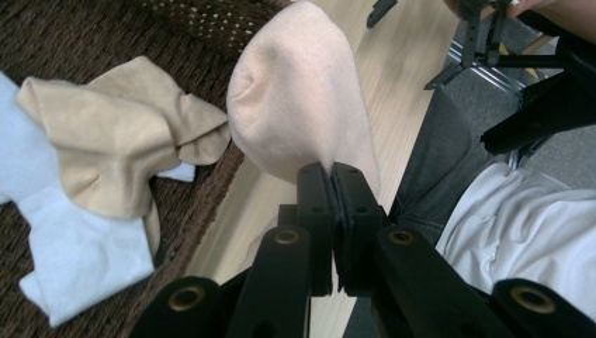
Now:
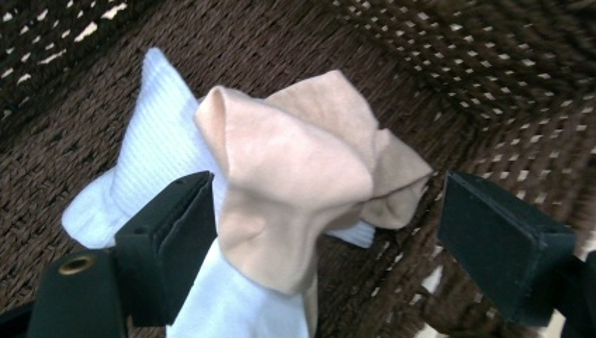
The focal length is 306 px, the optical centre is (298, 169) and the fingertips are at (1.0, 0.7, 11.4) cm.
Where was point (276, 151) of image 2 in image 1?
[87, 118]
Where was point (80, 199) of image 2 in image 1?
out of view
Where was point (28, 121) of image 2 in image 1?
out of view
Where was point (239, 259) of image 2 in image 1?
[85, 201]
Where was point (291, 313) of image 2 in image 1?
[134, 233]
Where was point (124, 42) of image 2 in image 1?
out of view
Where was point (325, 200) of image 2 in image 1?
[134, 147]
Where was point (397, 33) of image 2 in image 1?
[190, 22]
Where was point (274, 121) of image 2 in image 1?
[82, 97]
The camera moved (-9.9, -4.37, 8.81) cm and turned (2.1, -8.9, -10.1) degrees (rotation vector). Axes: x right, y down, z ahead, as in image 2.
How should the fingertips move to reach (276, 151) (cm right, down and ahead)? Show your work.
In image 1: (87, 118)
Lens distortion: small
Corrected for the turn = (87, 118) rotated by (-2.1, 8.9, 10.1) degrees = (162, 104)
Shift in x = 162 − 276 = -114 px
Pixels from centre = 162 − 298 = -136 px
Depth = (focal length × move right − pixels from centre × move ahead) ÷ shift = (306 × (-9.9) − (-136) × 8.81) ÷ (-114) = (-3029.4 − (-1198.16)) ÷ (-114) = -1831.24 ÷ (-114) = 16.1 cm
Right of the camera = (x − centre x) × depth ÷ focal length = (276 − 298) × 16.1 ÷ 306 = -1.2 cm
Down from the camera = (y − centre y) × depth ÷ focal length = (151 − 169) × 16.1 ÷ 306 = -0.9 cm
From the fingertips = (right, down, depth) − fingertips = (-1.2, -0.9, 16.1) − (1.0, 0.7, 11.4) = (-2.2, -1.6, 4.7) cm
Between the fingers? no
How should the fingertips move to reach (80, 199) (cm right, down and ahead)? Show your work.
In image 1: out of view, so can't triangulate
Depth by eye ≈ 17.3 cm
Right of the camera = (x − centre x) × depth ÷ focal length = (80 − 298) × 17.3 ÷ 306 = -12.3 cm
Down from the camera = (y − centre y) × depth ÷ focal length = (199 − 169) × 17.3 ÷ 306 = 1.7 cm
From the fingertips = (right, down, depth) − fingertips = (-12.3, 1.7, 17.3) − (1.0, 0.7, 11.4) = (-13.3, 1.0, 5.9) cm
Between the fingers? no
